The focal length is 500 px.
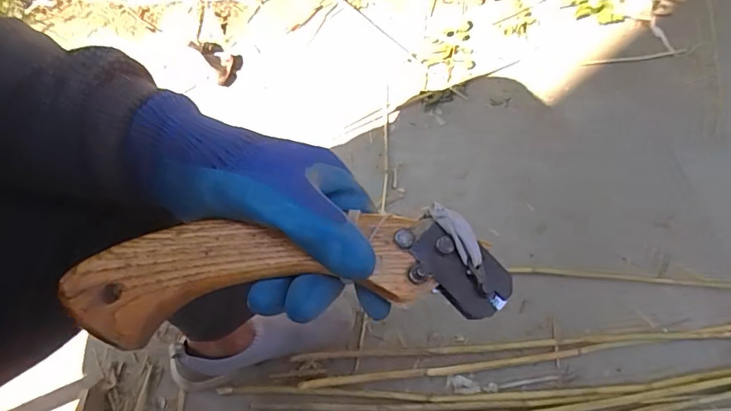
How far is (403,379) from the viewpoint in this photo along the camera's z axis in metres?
0.719

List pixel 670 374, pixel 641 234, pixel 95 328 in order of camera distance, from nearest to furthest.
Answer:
pixel 95 328, pixel 670 374, pixel 641 234

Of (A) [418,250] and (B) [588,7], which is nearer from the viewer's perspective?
(A) [418,250]

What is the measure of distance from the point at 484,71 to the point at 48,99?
85.7 cm

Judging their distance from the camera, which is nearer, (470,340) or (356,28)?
(470,340)

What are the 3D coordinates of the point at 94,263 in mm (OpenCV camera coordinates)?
(-134, 28, 247)

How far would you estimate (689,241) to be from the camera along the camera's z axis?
0.836 metres

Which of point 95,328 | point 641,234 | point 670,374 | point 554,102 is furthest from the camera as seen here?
point 554,102

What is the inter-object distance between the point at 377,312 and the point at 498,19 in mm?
975

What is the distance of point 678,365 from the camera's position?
28.92 inches

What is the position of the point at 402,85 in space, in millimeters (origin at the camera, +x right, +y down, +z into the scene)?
(72, -233, 972)

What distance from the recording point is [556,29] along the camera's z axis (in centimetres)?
106.1

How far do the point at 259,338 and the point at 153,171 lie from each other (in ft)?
1.474

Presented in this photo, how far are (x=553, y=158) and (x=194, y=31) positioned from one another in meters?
0.796

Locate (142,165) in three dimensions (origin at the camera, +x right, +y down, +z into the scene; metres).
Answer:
(-0.121, -0.022, 0.270)

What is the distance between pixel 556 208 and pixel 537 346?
10.39 inches

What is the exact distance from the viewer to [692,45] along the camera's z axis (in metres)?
1.032

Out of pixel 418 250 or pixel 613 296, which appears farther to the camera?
pixel 613 296

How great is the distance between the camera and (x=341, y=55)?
106.8 cm

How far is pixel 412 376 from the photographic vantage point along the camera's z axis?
0.718 metres

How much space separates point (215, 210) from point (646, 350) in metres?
0.729

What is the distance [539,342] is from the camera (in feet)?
2.423

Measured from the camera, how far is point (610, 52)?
102.2 centimetres
